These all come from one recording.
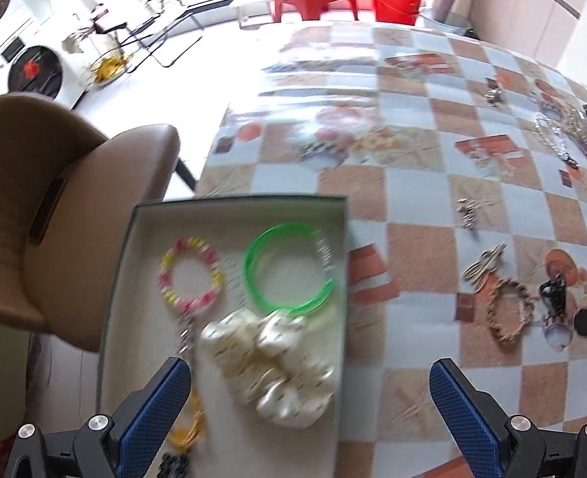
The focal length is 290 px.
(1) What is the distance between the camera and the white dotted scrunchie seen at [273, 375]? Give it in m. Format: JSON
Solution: {"result_m": 0.189}
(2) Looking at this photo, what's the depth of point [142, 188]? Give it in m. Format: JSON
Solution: {"result_m": 0.497}
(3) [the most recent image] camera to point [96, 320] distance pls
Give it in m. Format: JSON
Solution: {"result_m": 0.397}
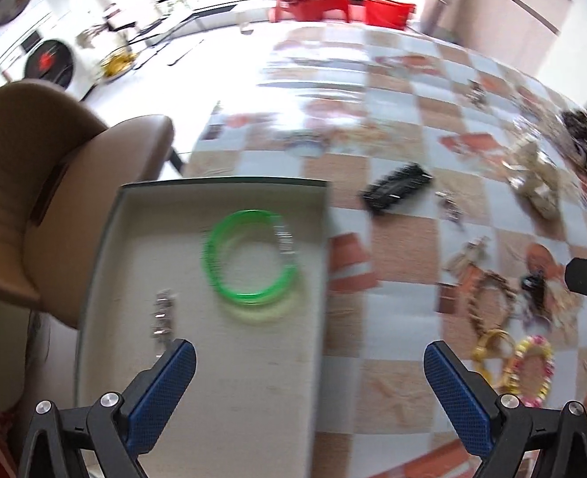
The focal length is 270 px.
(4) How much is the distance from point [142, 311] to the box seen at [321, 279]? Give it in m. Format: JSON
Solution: {"result_m": 0.161}
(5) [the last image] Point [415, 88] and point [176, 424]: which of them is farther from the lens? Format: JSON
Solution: {"result": "point [415, 88]"}
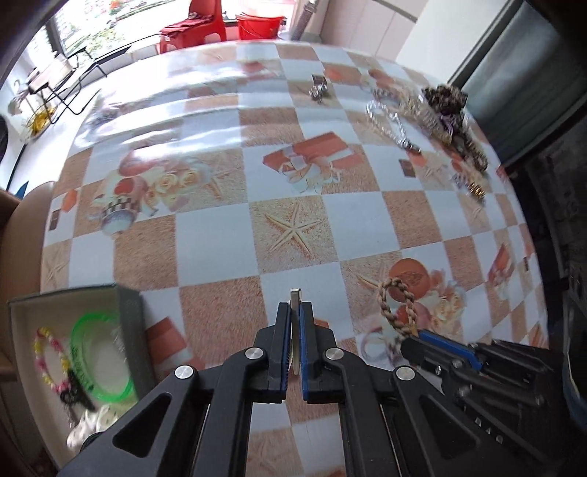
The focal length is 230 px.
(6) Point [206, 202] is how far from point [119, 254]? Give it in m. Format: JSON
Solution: {"result_m": 0.096}
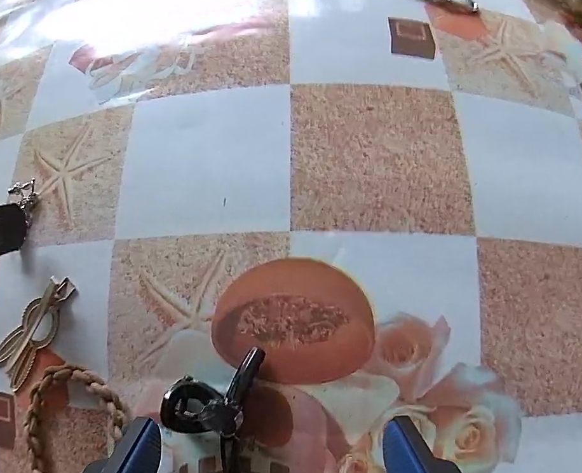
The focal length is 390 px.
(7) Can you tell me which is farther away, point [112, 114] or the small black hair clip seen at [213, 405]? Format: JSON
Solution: {"result": "point [112, 114]"}
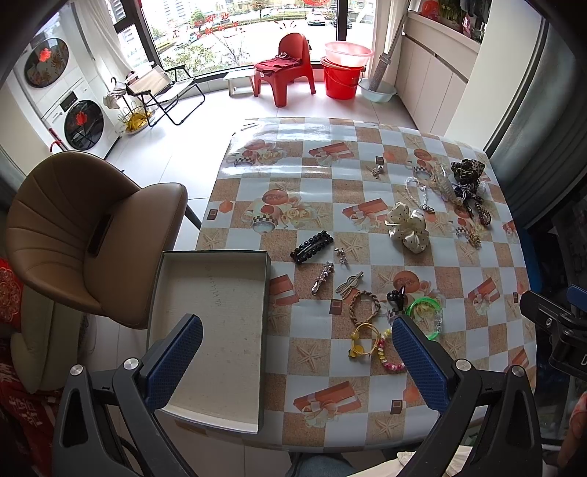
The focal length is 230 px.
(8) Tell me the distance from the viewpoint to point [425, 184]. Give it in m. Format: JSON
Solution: {"result_m": 0.453}
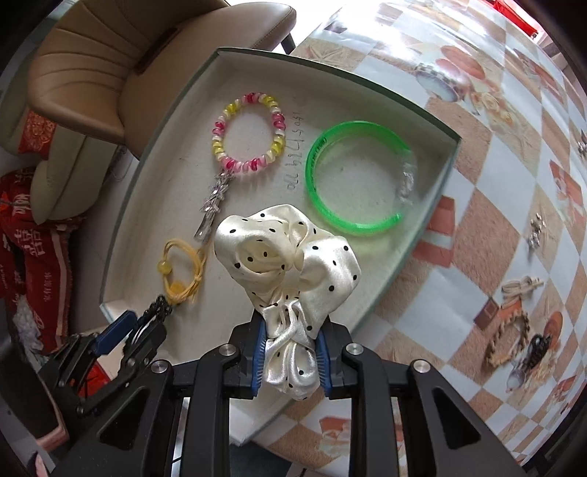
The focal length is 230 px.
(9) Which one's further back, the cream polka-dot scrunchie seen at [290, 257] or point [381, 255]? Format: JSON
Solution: {"result": "point [381, 255]"}
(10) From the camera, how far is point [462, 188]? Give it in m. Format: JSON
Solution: {"result_m": 0.128}
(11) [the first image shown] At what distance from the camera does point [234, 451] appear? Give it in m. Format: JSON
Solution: {"result_m": 0.189}
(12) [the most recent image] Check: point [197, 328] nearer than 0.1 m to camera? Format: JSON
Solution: {"result": false}
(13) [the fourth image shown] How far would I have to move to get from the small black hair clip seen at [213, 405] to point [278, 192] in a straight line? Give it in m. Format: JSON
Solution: {"result_m": 0.075}
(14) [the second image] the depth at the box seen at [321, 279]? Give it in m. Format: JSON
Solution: {"result_m": 0.211}
